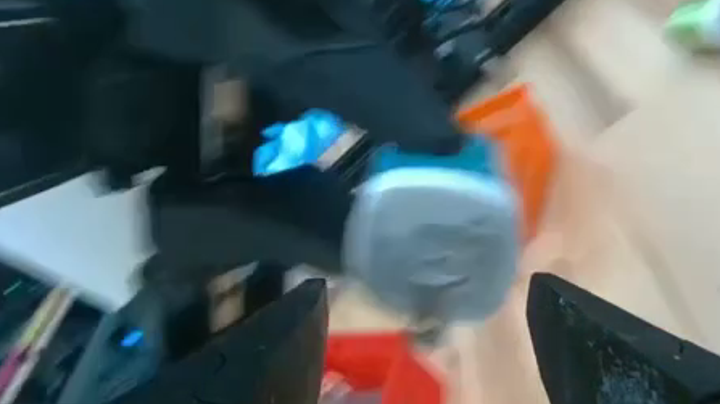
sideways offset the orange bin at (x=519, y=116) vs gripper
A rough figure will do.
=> right 3 inches
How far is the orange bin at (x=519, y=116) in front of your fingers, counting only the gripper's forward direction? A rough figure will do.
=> 11 inches
